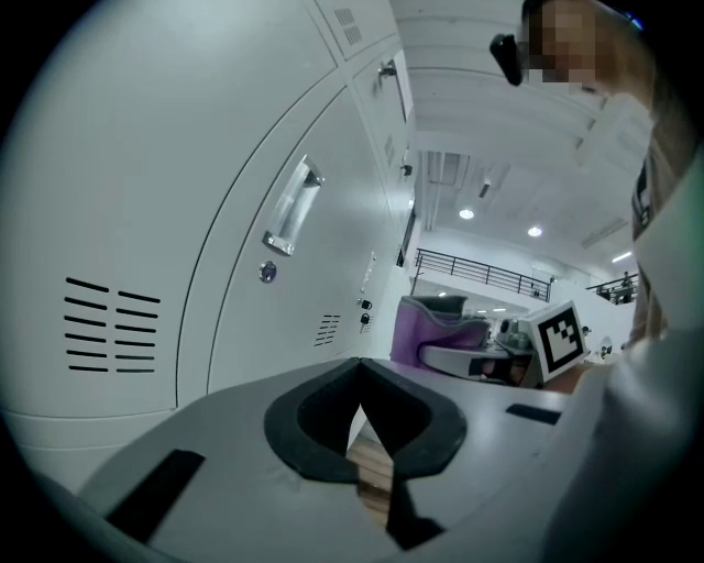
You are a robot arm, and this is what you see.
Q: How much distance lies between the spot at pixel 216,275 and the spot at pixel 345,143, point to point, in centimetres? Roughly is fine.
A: 24 cm
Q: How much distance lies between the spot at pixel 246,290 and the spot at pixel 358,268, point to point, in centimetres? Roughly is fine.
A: 25 cm
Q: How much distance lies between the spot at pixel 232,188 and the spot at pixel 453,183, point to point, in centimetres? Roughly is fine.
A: 528 cm
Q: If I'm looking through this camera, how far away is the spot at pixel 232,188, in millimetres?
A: 101 mm
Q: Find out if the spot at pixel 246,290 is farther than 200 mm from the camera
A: no
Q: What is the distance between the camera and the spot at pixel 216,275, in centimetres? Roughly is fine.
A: 11 cm
